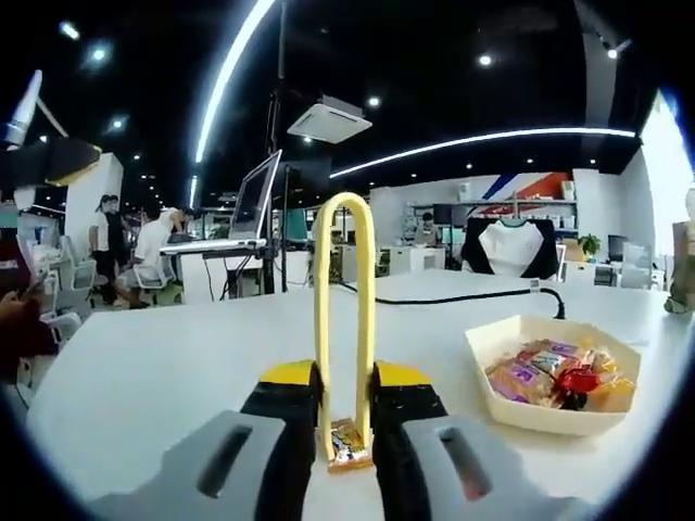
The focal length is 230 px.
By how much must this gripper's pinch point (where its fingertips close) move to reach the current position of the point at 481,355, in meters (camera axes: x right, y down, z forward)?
(0.127, 0.042, 0.059)

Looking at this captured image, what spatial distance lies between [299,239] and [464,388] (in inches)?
65.29

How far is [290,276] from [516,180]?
490.5 cm

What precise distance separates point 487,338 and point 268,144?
780 mm

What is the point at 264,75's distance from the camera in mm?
1917

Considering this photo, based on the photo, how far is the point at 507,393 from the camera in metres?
0.115

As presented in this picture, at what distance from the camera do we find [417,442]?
45mm

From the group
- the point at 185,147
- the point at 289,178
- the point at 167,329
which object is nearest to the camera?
the point at 167,329

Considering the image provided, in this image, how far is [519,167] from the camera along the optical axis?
3.615 metres

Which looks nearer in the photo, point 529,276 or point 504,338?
point 504,338

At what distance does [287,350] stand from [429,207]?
5.566 metres

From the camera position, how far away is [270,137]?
2.181 feet

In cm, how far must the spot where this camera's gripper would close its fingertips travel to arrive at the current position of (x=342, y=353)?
11.8

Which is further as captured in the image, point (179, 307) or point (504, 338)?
point (179, 307)

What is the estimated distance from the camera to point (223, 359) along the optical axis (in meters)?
0.198

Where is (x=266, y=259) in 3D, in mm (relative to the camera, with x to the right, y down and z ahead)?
(-248, 2, 697)

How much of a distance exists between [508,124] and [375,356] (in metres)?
4.149

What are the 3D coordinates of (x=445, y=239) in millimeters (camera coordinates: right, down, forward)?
(1663, -332, 3517)

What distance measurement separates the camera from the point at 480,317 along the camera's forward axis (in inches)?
12.75

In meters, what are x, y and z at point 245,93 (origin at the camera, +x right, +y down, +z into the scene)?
(-1.297, -2.172, 2.209)

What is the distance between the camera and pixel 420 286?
610 millimetres

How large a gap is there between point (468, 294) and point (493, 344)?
32.4 cm

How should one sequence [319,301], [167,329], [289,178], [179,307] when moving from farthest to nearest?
[289,178], [179,307], [167,329], [319,301]

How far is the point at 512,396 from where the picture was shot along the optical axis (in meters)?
0.110

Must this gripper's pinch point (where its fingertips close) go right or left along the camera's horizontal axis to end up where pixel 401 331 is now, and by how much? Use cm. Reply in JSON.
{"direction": "right", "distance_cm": 6.5}

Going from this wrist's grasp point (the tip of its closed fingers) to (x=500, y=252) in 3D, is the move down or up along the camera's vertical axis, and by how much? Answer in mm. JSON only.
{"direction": "up", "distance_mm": 86}

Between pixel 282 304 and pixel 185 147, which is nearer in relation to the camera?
pixel 282 304
